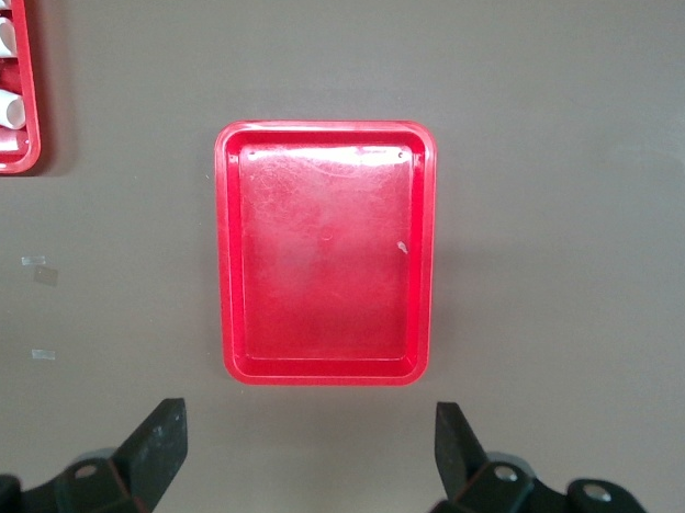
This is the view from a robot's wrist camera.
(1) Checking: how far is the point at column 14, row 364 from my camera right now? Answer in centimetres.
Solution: about 58.6 cm
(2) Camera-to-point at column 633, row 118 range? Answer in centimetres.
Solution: about 52.3 cm
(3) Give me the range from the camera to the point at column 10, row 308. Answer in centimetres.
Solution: about 57.3 cm
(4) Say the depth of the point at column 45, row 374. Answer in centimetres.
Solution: about 58.8 cm
